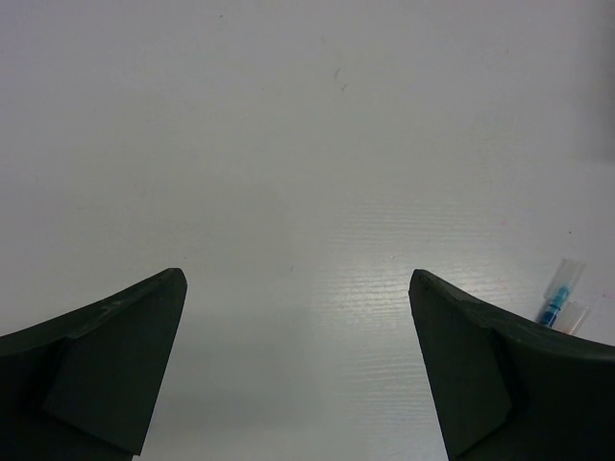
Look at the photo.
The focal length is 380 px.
Of the pair point (198, 326) and point (184, 18), the one farther out is point (184, 18).
By my estimate, point (414, 159) is 34 cm from the camera.
Along the camera's viewing axis, point (255, 190) is 32 cm out.
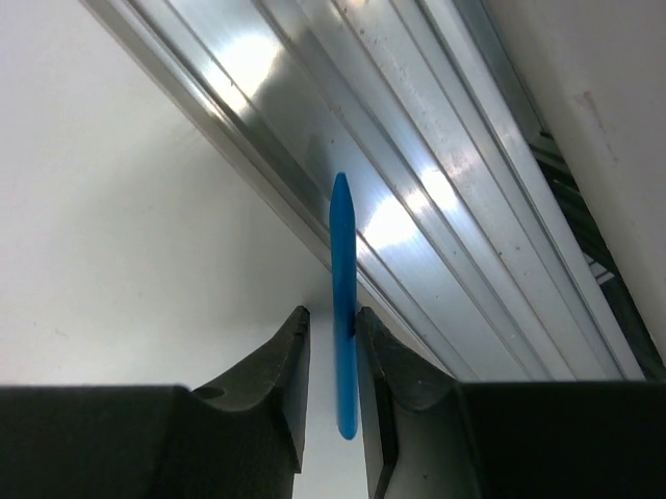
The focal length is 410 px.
Of the pair point (393, 114) and point (465, 255), the one farther out is point (465, 255).
By my estimate, point (573, 310) is 22 cm from the camera.
Along the camera's viewing axis, point (97, 81) is 11 cm out.
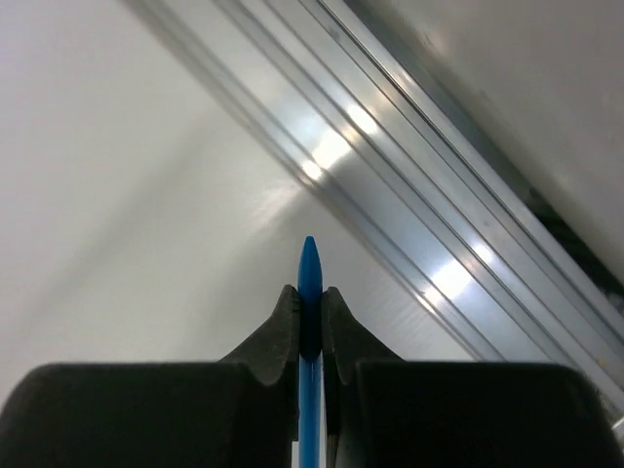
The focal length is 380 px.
By my estimate, point (191, 195) is 20 cm from the camera.
Along the camera's viewing axis, point (342, 321) is 10 cm out.
